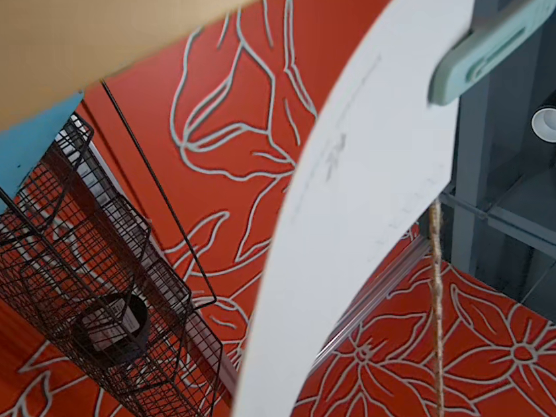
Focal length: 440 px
Estimate depth: pixel [260, 312]. Measure in cm. Return JSON.
Answer:
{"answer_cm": 8}
Is it pixel [402, 271] or pixel [321, 270] that's closer to the camera? Return JSON.
Answer:
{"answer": "pixel [321, 270]"}
hey which is further back, pixel [101, 323] or pixel [230, 88]
Return JSON.
Answer:
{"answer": "pixel [230, 88]"}
camera to pixel [19, 167] distance pls
Measure in cm. Return JSON.
Answer:
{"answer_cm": 29}
What's the distance from my viewpoint to pixel [446, 175]? Measure in cm. Return JSON.
Answer:
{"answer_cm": 16}
I'd like to know the distance between pixel [260, 312] and pixel [19, 167]. Measure in cm. Return JSON.
Answer:
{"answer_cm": 27}
